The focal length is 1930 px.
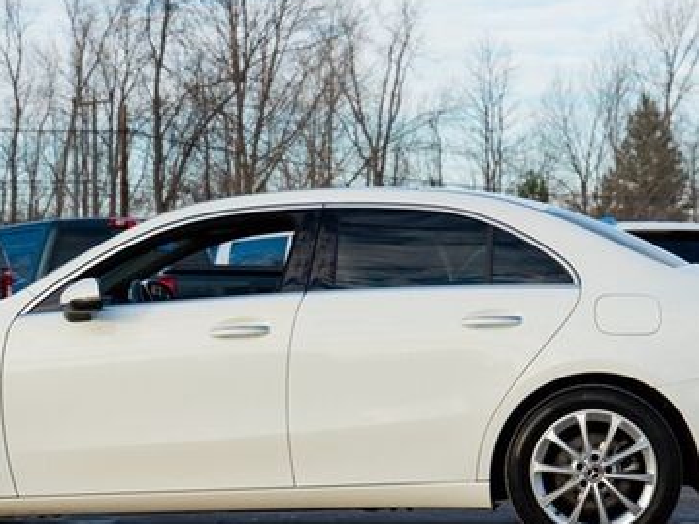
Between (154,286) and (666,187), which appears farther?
(666,187)

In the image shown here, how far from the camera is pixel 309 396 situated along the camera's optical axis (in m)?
7.90

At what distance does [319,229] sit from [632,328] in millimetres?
1366

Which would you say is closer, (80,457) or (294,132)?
(80,457)

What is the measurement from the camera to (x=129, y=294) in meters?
8.30

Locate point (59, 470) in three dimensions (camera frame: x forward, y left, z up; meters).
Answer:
(7.97, 1.21, -0.87)

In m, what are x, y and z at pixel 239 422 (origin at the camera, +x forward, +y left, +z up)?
(7.91, 0.45, -0.66)

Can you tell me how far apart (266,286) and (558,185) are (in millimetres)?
62894

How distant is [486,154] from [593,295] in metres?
56.4

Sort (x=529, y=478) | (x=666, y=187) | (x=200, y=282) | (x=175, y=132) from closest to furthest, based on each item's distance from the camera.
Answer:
(x=529, y=478)
(x=200, y=282)
(x=175, y=132)
(x=666, y=187)

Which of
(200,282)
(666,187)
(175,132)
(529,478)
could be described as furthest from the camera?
(666,187)

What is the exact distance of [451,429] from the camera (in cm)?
789

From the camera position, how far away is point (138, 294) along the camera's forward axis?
8.34 m

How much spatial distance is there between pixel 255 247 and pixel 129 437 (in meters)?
1.19

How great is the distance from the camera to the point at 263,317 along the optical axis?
26.1 ft

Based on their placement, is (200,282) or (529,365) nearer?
(529,365)

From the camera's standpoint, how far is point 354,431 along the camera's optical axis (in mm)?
7895

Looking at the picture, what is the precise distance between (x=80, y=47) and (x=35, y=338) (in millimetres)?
44255

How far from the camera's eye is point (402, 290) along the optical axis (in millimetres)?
8024

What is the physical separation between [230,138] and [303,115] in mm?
2407

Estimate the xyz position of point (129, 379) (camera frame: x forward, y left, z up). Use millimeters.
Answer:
(7940, 912, -486)

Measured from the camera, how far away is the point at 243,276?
8.79 m

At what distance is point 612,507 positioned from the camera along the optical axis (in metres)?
7.90
